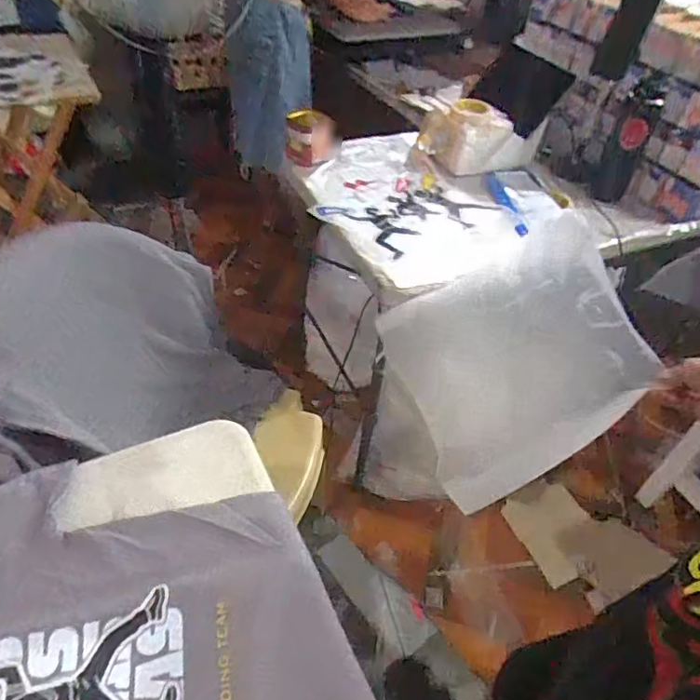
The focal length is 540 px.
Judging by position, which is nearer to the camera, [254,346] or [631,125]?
[631,125]

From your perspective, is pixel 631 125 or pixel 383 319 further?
pixel 631 125

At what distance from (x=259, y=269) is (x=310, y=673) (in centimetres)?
185.8

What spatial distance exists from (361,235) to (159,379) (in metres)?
0.523

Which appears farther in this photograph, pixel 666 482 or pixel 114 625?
pixel 666 482

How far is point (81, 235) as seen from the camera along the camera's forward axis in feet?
3.293

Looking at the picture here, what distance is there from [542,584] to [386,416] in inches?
23.16

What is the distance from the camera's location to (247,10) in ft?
5.738

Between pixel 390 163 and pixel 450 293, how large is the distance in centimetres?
67.1

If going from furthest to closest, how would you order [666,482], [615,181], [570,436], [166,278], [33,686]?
[666,482] → [615,181] → [166,278] → [570,436] → [33,686]

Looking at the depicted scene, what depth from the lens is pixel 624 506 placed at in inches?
60.28

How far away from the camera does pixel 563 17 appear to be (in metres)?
1.363

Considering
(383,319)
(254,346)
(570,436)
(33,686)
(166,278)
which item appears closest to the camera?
(33,686)

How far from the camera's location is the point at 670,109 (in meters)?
1.168

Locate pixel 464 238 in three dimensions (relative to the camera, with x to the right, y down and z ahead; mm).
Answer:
(254, -246, 1206)

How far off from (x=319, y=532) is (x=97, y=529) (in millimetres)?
918

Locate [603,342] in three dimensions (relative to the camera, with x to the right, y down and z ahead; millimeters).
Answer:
(359, -11, 775)

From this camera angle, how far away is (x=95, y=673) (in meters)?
0.520

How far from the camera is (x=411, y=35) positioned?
75.44 inches

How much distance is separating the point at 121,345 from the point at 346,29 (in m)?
1.568

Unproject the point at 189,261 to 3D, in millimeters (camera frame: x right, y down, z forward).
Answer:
(-341, -189, 1151)

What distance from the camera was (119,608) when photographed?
0.557m

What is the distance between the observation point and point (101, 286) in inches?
41.20
